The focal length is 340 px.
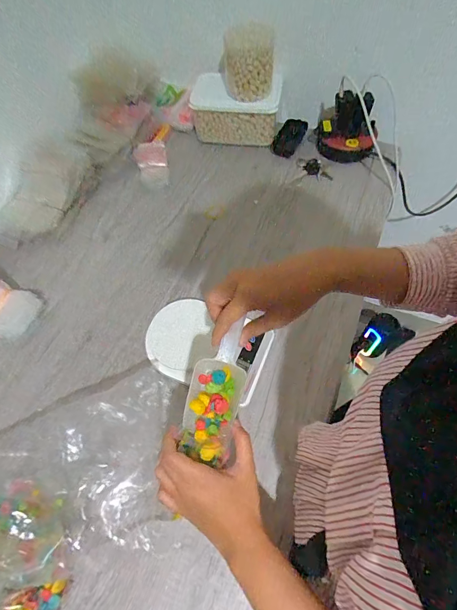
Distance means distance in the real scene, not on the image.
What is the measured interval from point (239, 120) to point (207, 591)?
797 mm

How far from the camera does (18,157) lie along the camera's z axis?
666 mm

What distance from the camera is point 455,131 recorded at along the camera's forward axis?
693mm

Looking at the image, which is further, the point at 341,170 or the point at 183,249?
the point at 341,170

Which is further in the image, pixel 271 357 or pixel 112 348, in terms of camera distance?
pixel 112 348

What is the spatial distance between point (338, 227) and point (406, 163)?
0.815 feet

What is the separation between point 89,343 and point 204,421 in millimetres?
288

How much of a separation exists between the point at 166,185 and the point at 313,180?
312mm

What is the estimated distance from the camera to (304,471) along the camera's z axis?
376 millimetres

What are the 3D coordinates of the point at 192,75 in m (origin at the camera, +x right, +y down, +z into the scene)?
(-0.089, -0.567, 0.844)

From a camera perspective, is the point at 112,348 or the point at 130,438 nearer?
the point at 130,438

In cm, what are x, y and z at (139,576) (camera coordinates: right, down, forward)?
(-10.1, 30.8, 38.7)

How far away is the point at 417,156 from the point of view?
0.806m

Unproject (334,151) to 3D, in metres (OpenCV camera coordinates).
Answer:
(0.229, -0.332, 0.739)

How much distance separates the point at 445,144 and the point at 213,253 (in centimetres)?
56.3

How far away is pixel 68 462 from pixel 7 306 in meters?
0.281

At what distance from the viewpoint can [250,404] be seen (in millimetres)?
481

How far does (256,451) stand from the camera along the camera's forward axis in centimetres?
45.4

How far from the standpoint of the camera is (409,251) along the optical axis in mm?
335

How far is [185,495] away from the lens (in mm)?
326

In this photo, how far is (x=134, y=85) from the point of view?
2.511 feet

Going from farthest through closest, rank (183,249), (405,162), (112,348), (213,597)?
(405,162)
(183,249)
(112,348)
(213,597)

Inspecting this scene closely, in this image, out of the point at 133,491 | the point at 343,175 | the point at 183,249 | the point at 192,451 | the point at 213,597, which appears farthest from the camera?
the point at 343,175
